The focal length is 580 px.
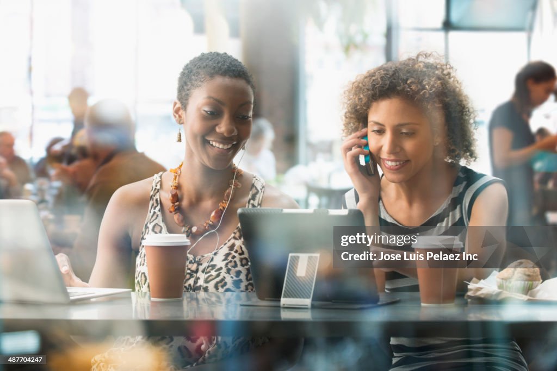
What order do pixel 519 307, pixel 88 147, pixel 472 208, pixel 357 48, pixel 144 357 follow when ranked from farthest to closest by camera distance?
1. pixel 357 48
2. pixel 88 147
3. pixel 472 208
4. pixel 144 357
5. pixel 519 307

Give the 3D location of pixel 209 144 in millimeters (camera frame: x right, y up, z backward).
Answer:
(-186, 111, -1564)

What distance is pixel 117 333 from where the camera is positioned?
894 mm

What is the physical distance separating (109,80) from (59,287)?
3162mm

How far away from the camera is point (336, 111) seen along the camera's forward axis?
189 centimetres

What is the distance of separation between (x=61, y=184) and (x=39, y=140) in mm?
870

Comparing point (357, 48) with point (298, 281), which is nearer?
point (298, 281)

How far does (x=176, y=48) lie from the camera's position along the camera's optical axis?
3.82 m

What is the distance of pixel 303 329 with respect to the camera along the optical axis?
86cm

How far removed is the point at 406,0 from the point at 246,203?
3.98 m

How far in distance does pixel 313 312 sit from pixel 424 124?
855 millimetres

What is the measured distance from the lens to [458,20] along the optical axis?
187 inches

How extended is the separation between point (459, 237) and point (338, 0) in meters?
2.28

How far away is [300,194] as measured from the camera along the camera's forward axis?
427 cm

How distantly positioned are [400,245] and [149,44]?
2.87 meters

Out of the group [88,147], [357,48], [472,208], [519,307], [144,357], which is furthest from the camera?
[357,48]

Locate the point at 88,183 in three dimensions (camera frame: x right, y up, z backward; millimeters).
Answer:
(-826, 9, -2545)

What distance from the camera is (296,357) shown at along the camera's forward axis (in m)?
1.28

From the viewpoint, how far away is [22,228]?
1024 millimetres

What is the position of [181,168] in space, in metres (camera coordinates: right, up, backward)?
(-0.26, 0.05, -1.58)

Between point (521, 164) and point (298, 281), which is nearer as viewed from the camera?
point (298, 281)

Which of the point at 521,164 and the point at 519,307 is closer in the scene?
the point at 519,307

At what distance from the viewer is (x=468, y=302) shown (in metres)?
1.07
